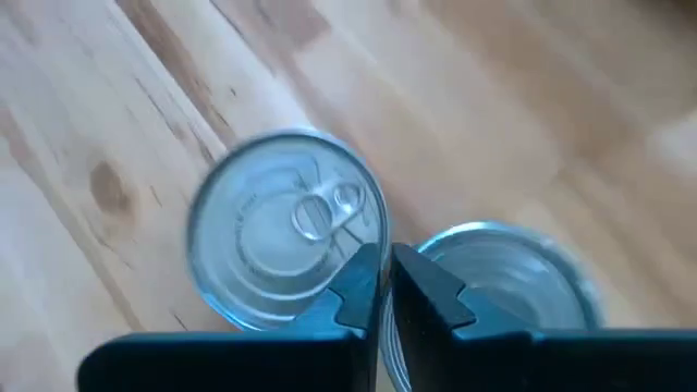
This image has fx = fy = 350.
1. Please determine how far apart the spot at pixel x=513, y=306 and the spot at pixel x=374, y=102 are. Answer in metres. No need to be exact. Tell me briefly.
About 0.12 m.
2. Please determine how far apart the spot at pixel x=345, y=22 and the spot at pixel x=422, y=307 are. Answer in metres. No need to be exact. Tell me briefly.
About 0.17 m.
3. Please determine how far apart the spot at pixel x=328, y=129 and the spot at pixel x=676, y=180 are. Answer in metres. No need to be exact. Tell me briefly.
About 0.17 m.
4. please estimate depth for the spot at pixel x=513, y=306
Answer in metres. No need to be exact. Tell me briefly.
I'd estimate 0.13 m.
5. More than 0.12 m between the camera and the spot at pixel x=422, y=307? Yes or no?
no
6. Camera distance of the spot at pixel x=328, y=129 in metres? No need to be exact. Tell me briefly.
It's 0.19 m away.
